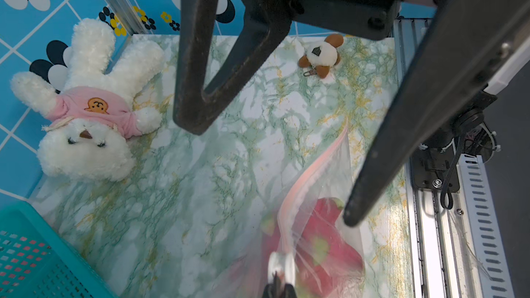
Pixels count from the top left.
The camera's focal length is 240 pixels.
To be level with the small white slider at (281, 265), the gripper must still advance 0.4 in.
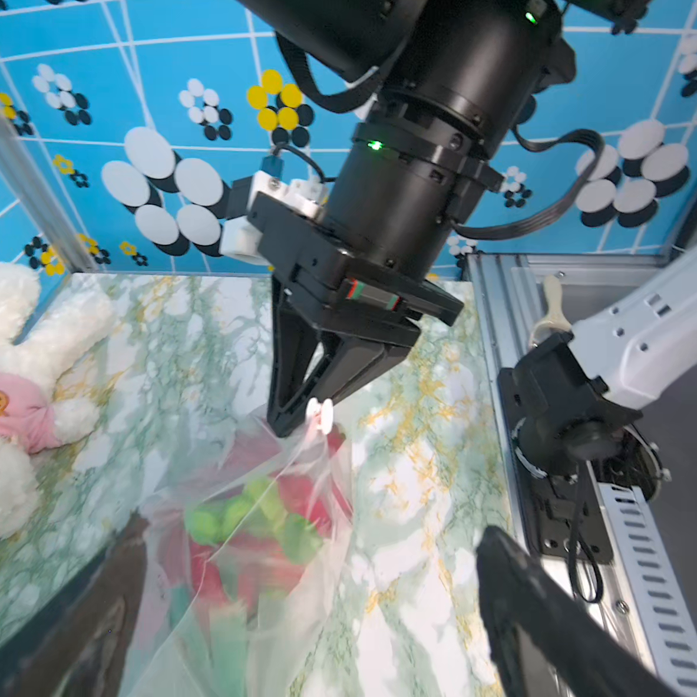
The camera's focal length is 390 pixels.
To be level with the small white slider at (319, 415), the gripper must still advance 3.6 in.
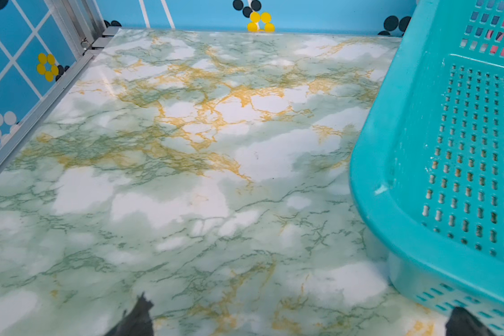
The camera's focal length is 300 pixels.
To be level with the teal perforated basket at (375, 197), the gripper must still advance 1.4 in.
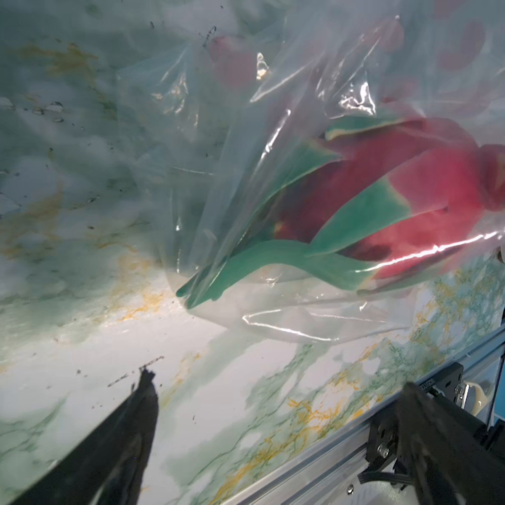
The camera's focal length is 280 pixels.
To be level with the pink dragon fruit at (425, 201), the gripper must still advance 2.1 in.
